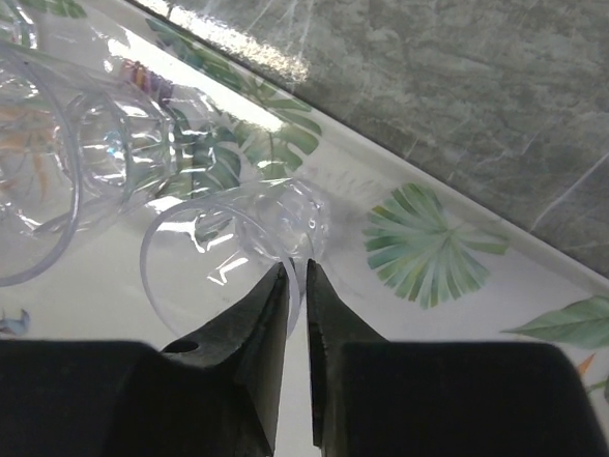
### Give me the range from the camera to the spot at <114, 102>.
20.8cm

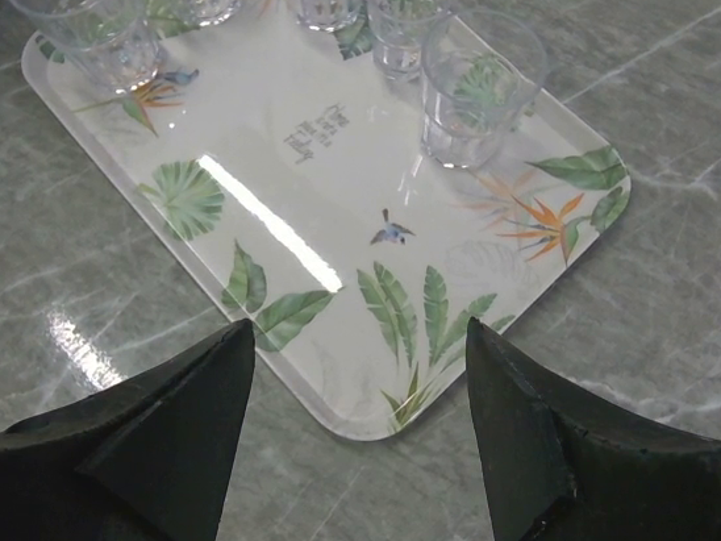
### Give me the range from the camera to the spot at <95, 454>.
6.8cm

